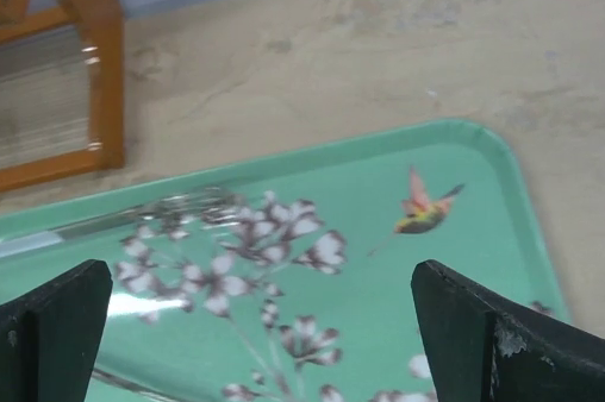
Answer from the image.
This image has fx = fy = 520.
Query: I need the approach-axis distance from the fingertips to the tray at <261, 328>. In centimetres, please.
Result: Approximately 8.4 cm.
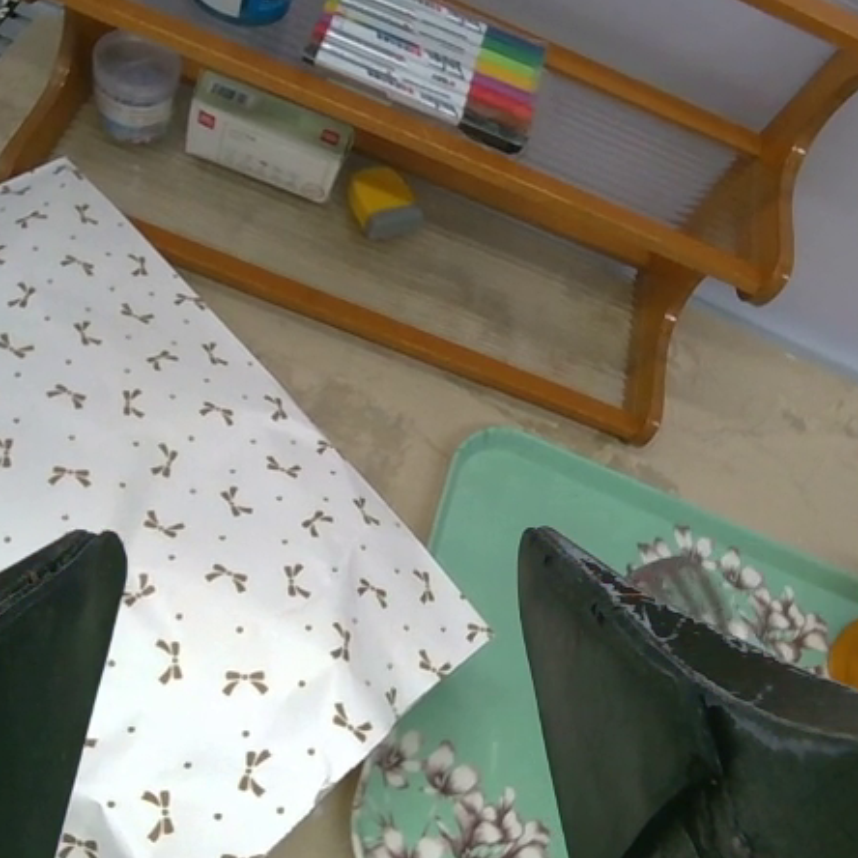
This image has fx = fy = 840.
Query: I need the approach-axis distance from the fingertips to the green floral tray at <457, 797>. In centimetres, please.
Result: Approximately 6.9 cm.
